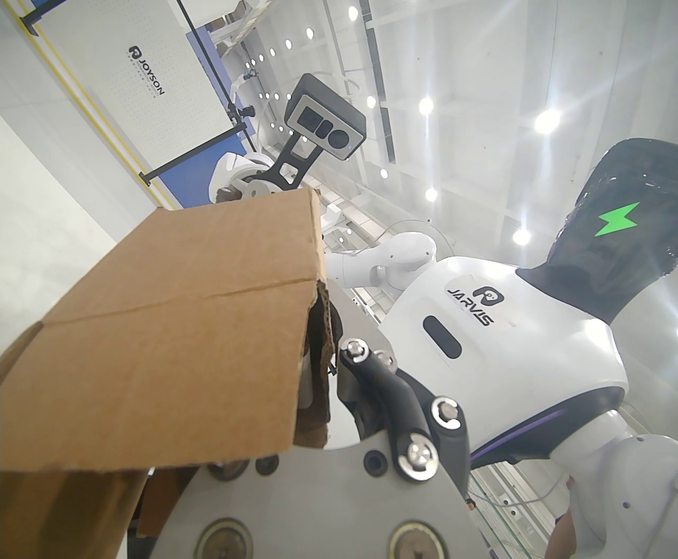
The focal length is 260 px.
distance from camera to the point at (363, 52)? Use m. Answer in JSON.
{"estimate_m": 4.36}
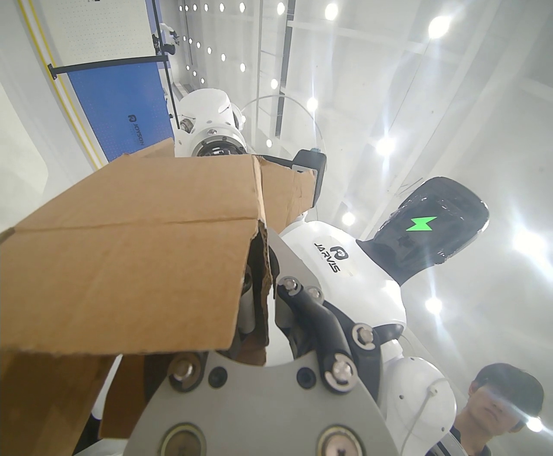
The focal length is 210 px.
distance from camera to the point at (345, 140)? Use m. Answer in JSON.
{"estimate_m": 4.42}
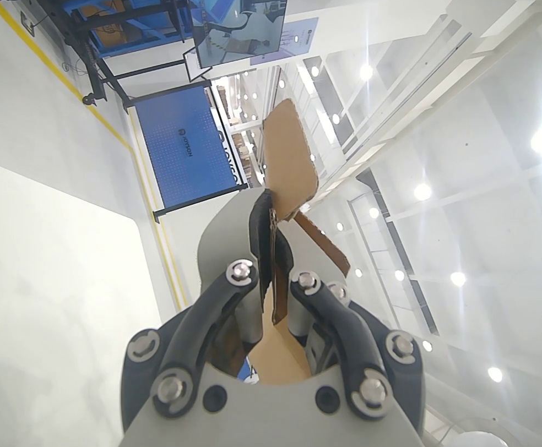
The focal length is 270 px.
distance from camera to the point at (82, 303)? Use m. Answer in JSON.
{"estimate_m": 0.38}
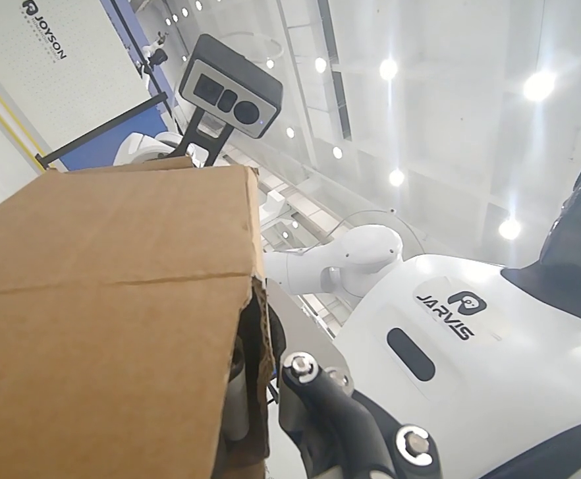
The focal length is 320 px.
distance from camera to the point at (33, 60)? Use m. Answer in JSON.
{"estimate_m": 2.21}
